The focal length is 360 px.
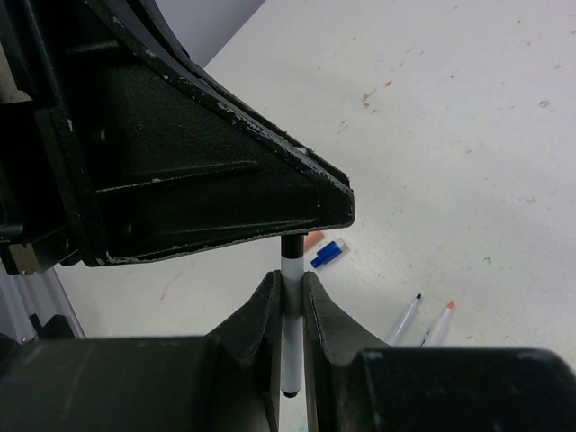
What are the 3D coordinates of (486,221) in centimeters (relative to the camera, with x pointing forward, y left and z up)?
(32.1, -17.4, 0.0)

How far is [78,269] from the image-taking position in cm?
51.1

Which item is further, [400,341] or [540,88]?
[540,88]

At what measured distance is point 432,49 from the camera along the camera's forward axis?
419mm

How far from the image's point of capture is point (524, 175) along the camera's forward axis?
0.324 m

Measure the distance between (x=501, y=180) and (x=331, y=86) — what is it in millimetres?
238

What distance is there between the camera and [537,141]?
330 mm

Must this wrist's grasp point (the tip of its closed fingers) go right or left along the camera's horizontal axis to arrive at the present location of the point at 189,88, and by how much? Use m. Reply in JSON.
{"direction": "left", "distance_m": 0.028}

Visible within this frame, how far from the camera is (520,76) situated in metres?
0.363

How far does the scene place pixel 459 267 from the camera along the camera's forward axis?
1.033ft

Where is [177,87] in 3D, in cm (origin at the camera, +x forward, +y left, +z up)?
(9.7, 3.3, 3.7)

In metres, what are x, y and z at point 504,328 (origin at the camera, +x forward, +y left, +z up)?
(0.284, -0.169, -0.087)

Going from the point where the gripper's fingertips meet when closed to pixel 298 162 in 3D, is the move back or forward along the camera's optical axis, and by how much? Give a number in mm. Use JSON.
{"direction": "back", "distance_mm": 41}

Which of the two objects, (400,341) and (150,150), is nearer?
(150,150)

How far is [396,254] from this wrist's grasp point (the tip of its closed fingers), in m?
0.217

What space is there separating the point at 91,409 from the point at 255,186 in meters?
0.085

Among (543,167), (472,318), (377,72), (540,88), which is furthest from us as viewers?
(377,72)

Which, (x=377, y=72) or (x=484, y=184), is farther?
(x=377, y=72)

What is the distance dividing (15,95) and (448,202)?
1.098ft

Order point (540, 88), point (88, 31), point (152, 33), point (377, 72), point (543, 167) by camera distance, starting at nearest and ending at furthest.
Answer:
point (88, 31) → point (152, 33) → point (543, 167) → point (540, 88) → point (377, 72)

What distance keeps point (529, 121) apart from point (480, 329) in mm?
207

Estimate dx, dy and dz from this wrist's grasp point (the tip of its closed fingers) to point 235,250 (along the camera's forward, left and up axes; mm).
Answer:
(267, 69, -16)

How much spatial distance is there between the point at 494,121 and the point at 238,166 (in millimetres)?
340

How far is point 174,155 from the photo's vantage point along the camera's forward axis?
0.348 ft

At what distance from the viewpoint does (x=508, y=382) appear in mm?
32

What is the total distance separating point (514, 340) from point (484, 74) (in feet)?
0.904

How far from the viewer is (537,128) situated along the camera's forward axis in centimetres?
33.5
